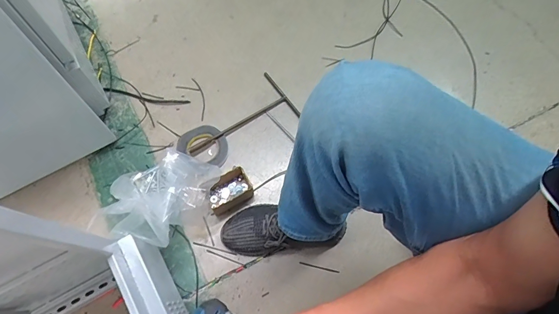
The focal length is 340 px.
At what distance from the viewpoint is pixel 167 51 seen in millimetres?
956

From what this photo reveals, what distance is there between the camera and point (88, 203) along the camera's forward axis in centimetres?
79.1

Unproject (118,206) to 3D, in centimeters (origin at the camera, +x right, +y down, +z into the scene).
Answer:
(-29.6, 9.0, 62.1)

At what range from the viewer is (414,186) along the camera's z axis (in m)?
0.33

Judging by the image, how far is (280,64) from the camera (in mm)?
974

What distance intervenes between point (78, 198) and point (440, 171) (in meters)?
0.79

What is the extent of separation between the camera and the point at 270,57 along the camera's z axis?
974 mm

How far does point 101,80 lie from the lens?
35.67 inches

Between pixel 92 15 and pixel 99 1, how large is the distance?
2.31 inches

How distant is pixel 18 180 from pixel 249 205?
50.3cm

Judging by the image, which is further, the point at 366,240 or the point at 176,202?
the point at 366,240

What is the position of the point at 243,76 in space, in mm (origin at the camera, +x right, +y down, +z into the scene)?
(-99, -221, 931)

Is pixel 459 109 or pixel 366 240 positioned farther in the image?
pixel 366 240

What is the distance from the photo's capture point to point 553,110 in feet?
3.22

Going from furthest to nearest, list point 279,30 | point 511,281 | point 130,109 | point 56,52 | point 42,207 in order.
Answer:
point 279,30 > point 130,109 > point 42,207 > point 56,52 > point 511,281

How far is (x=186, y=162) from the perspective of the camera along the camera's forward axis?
79.1 centimetres

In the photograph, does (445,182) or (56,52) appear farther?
(56,52)

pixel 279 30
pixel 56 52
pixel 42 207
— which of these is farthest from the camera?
pixel 279 30

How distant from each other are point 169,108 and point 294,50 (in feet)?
1.31

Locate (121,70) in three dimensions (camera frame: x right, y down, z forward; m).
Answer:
(-0.432, -0.237, 0.927)

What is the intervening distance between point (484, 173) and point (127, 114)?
820 mm

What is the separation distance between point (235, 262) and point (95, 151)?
44.1 centimetres

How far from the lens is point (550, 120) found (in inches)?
37.49
